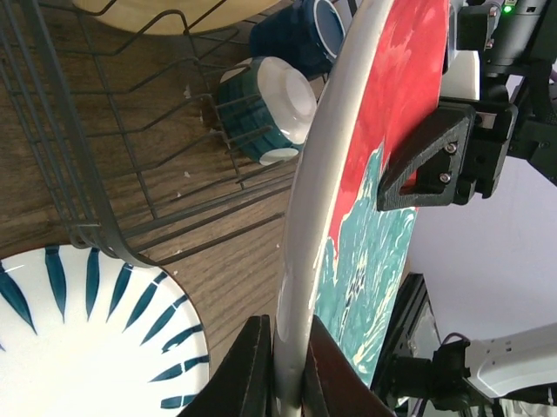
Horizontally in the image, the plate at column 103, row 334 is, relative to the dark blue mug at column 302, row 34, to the left.
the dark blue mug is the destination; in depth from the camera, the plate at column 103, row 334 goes farther
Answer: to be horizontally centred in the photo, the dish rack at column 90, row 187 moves right.
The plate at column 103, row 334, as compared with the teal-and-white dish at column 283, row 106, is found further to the left in the image.
